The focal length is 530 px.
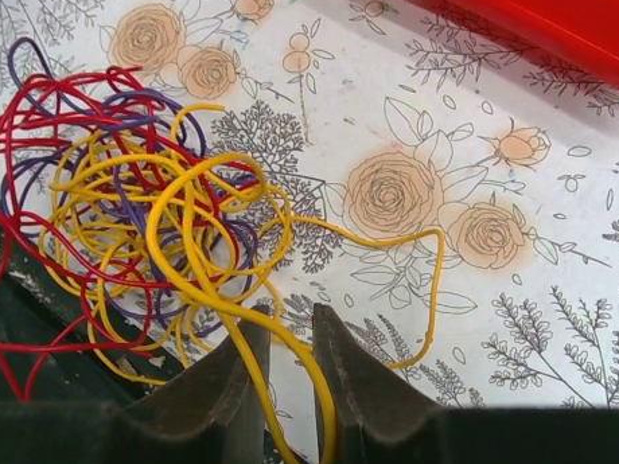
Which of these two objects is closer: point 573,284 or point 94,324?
point 573,284

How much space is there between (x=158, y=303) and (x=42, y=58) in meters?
0.148

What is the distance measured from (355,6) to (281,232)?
0.109 metres

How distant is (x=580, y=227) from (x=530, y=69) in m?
0.069

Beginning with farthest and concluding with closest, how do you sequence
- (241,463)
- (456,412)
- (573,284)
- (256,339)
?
1. (573,284)
2. (256,339)
3. (241,463)
4. (456,412)

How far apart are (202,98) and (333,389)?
0.635ft

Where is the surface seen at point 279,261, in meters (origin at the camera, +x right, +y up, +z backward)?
(-0.013, -0.013, -0.225)

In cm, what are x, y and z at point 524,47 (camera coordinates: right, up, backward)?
(8.9, 7.7, -22.4)

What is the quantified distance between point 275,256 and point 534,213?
0.105m

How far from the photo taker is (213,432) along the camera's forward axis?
0.060 meters

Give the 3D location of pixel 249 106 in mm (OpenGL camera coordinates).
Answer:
(-28, 57, -244)

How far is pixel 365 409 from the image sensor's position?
76mm

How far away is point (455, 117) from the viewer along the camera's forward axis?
224mm

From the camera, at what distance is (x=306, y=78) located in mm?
241

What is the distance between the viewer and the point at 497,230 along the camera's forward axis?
8.27 inches

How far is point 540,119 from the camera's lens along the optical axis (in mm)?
216

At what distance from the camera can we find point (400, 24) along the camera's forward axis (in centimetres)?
23.8

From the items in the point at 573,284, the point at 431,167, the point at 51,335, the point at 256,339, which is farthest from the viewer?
the point at 51,335

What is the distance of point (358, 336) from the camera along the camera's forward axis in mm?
212

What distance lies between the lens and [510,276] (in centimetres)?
20.6

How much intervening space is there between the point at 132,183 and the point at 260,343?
0.128m

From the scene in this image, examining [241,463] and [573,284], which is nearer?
[241,463]

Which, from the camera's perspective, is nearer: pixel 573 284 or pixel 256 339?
pixel 256 339
